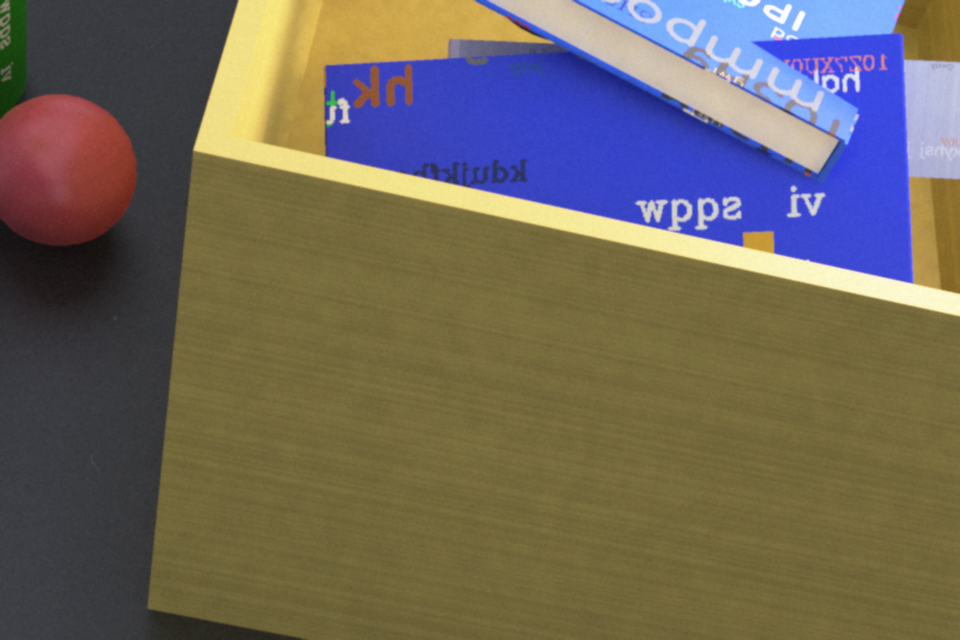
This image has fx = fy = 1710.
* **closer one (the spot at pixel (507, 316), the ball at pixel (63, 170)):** The spot at pixel (507, 316)
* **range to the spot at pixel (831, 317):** 424 millimetres
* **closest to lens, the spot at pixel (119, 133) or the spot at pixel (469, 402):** The spot at pixel (469, 402)
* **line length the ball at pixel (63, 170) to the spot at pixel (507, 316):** 245 millimetres
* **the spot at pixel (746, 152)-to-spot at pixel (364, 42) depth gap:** 244 millimetres
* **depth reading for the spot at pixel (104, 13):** 742 millimetres
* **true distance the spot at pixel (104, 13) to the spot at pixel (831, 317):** 426 millimetres
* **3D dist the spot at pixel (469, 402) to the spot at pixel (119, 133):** 234 millimetres
